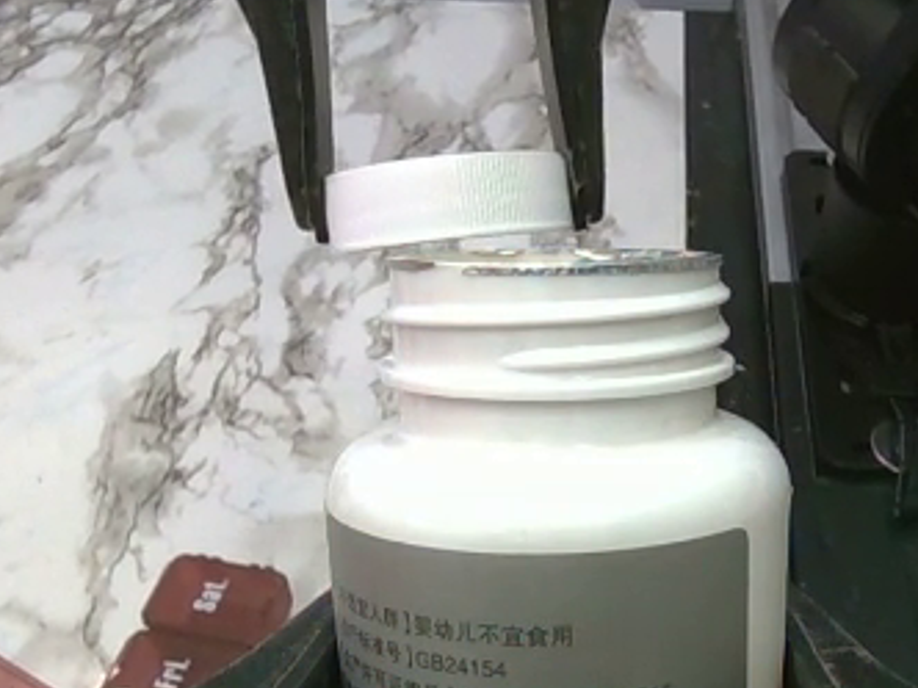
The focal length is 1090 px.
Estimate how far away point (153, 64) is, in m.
0.568
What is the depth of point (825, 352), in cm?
43.6
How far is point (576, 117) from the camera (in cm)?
16.3
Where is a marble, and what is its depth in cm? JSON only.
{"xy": [89, 368], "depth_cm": 42.5}
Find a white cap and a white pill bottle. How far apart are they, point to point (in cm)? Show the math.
White cap: pixel (482, 194), depth ≈ 15.3 cm
White pill bottle: pixel (562, 531), depth ≈ 9.6 cm
Offset in the image plane ≈ 4.7 cm
Depth offset = 15.3 − 9.6 = 5.7 cm
Distance = √(offset in the image plane² + depth offset²) = √(4.7² + 5.7²) = 7.4 cm
